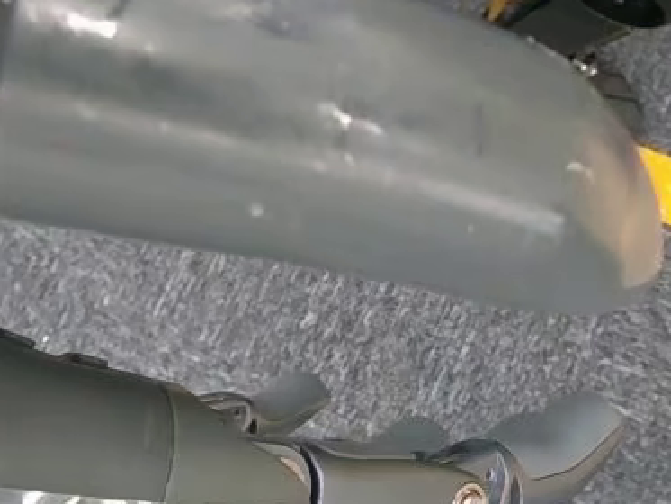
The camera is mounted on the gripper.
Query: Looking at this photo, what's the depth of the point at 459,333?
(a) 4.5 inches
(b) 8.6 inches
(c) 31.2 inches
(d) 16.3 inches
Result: c
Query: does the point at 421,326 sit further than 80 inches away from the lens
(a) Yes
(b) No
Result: b
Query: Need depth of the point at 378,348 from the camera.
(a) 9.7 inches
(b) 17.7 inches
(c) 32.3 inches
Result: c
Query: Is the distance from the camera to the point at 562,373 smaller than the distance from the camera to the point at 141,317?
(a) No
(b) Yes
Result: b
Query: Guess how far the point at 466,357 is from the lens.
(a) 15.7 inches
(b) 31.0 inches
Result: b
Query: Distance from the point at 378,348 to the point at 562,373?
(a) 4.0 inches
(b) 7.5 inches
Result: b
